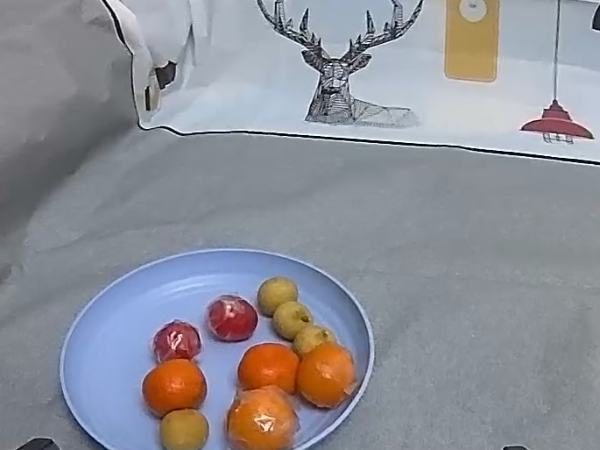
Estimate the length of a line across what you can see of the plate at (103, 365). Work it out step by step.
Real size ≈ 19.7 cm
Edge pixels: (60, 363), (372, 363)
Size in the image = 372 - 60 = 312 px
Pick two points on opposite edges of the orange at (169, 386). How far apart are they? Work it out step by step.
Real size ≈ 3.8 cm
Edge pixels: (143, 393), (204, 378)
Size in the image = sqrt((204 - 143)^2 + (393 - 378)^2) = 63 px
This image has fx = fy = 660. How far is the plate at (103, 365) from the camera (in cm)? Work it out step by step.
Depth = focal length * real size / size in the image = 660 * 19.7 / 312 = 41.7 cm
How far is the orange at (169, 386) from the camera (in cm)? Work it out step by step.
Depth = focal length * real size / size in the image = 660 * 3.8 / 63 = 39.8 cm
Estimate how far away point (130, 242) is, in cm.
53.3
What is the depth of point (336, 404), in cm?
38.1
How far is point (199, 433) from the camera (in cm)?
36.6
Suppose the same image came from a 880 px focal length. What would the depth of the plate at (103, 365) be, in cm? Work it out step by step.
Depth = focal length * real size / size in the image = 880 * 19.7 / 312 = 55.6 cm
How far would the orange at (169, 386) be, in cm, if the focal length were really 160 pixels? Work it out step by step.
Depth = focal length * real size / size in the image = 160 * 3.8 / 63 = 9.7 cm
